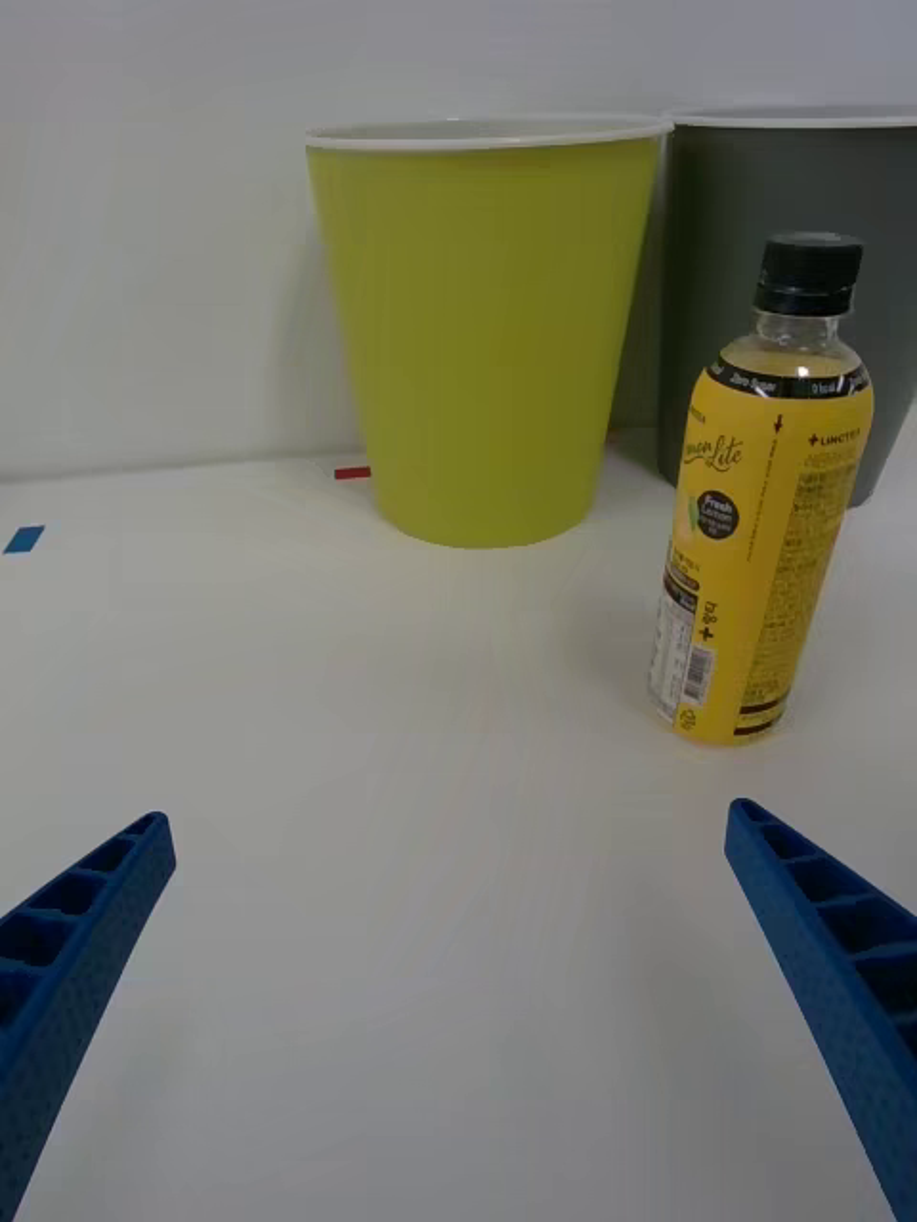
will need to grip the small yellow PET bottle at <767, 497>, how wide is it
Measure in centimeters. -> 6.3 cm
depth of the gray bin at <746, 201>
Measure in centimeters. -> 40.6 cm
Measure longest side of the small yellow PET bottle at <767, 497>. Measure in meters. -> 0.204 m
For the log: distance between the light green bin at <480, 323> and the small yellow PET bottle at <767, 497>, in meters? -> 0.194 m
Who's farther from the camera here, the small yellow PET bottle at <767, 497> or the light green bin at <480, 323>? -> The light green bin
